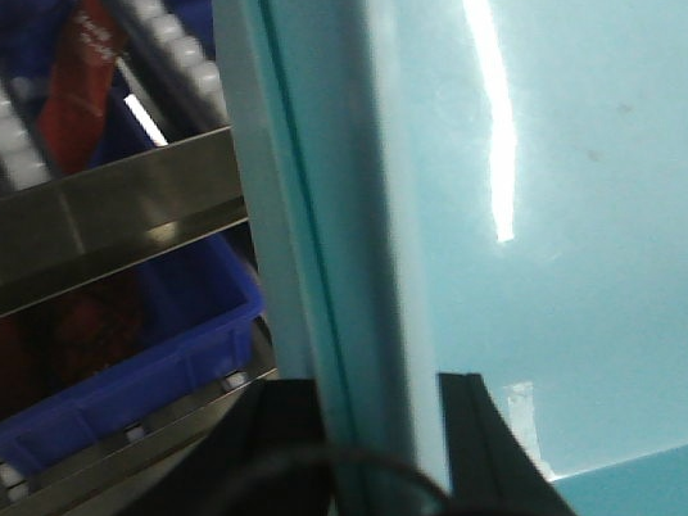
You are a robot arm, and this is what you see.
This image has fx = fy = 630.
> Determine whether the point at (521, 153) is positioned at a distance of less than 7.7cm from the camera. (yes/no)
No
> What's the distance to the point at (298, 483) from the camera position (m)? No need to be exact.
Approximately 0.09m
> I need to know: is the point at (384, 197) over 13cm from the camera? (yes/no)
No
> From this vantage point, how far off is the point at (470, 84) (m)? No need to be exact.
Approximately 0.15m
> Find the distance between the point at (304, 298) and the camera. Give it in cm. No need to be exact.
Approximately 9cm
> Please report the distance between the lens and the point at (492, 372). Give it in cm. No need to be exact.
Approximately 17cm
